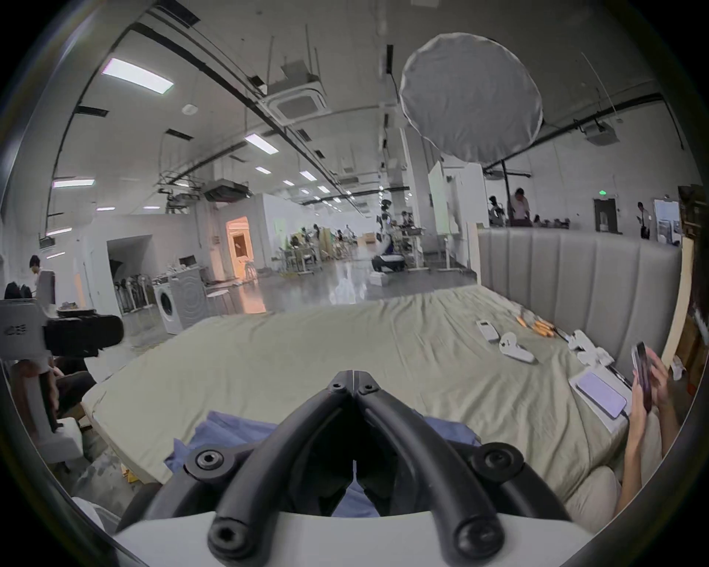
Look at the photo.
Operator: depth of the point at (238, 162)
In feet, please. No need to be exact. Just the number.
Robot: 21
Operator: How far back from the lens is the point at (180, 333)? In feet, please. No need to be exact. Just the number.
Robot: 3
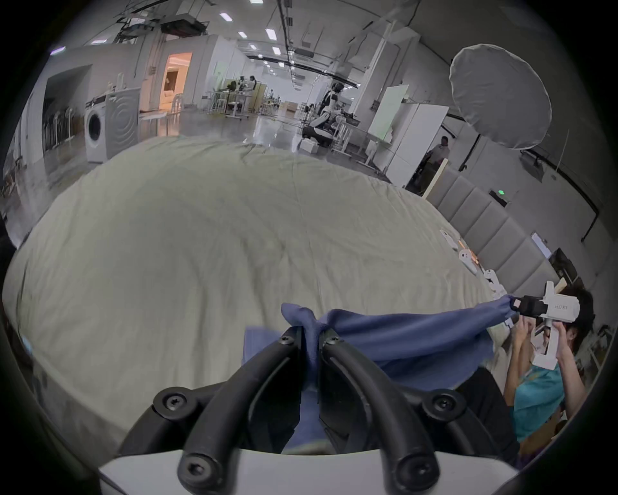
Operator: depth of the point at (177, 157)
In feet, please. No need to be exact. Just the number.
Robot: 2
